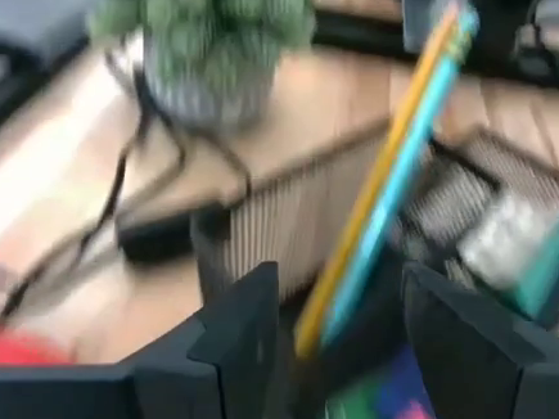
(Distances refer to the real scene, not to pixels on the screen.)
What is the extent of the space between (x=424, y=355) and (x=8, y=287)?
21.1 cm

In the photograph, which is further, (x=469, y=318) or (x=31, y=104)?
(x=31, y=104)

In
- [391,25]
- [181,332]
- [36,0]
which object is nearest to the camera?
[181,332]

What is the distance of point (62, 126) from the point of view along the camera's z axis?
303 mm

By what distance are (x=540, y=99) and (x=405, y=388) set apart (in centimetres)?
33.7

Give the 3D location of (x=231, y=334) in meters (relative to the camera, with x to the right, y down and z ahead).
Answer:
(-0.008, 0.020, 0.067)

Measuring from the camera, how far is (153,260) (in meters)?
0.225

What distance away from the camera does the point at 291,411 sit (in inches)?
6.13

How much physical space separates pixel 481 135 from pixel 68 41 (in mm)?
331

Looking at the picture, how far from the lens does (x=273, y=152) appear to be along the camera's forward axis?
0.303 m

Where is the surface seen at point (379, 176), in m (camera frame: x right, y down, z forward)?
(0.039, -0.013, 0.159)

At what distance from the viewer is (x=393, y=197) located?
0.159 m

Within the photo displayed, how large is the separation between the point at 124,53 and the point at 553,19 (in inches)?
19.75

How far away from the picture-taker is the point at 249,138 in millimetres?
311

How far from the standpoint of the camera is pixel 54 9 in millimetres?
2222

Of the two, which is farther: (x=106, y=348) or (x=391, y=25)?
(x=391, y=25)

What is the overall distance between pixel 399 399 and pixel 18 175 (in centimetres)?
25.7

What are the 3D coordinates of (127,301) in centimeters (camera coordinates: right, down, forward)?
(-7.7, 4.7, 21.8)

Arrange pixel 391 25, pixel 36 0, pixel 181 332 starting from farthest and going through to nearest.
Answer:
pixel 36 0 > pixel 391 25 > pixel 181 332

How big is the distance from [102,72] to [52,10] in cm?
232.2

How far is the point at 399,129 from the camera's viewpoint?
158mm

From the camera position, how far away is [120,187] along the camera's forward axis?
0.879ft

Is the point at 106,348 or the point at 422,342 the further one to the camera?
the point at 106,348
